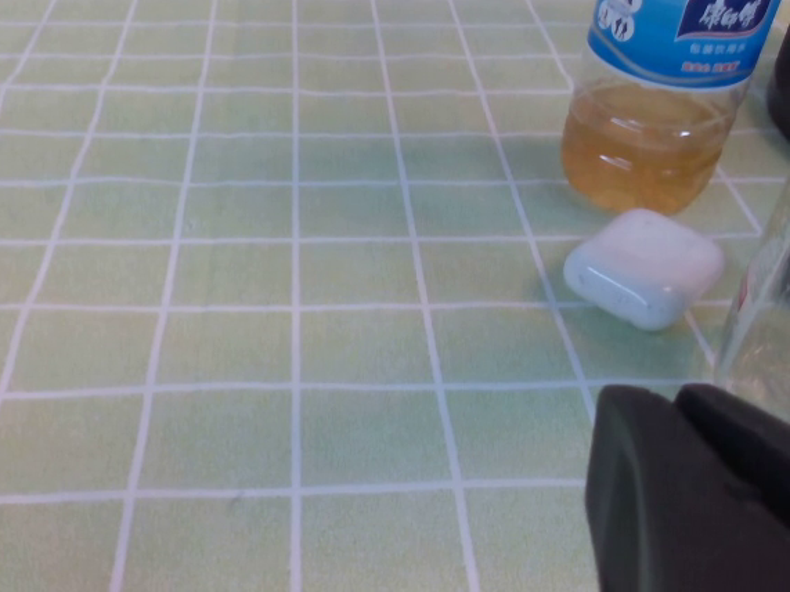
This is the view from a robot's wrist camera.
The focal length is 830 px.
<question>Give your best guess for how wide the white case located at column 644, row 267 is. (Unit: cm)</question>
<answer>around 4.3 cm</answer>
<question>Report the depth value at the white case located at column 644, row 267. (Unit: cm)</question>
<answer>around 30.0 cm</answer>
